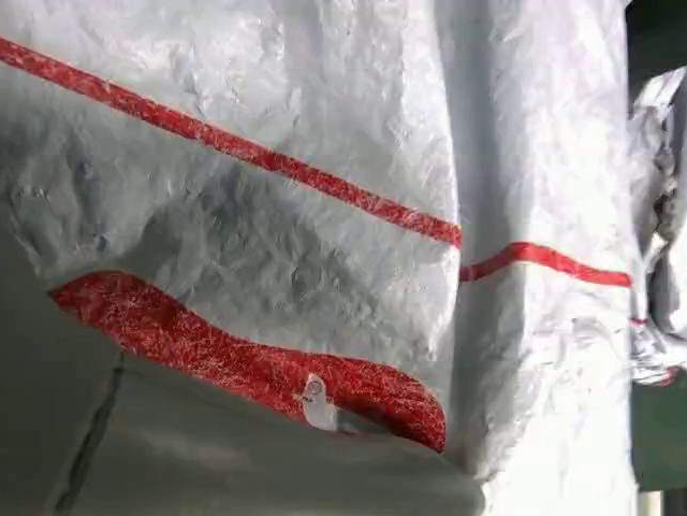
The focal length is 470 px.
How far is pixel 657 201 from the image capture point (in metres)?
0.250

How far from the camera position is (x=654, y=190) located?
249 mm

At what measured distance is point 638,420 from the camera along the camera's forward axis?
340 millimetres

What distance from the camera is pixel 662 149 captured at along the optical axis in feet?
0.833

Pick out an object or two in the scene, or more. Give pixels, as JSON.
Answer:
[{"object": "parcel", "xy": [247, 194]}]

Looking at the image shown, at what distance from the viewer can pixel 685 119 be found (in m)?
0.261

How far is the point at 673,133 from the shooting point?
259 millimetres

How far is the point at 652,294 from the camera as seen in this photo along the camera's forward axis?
0.256m
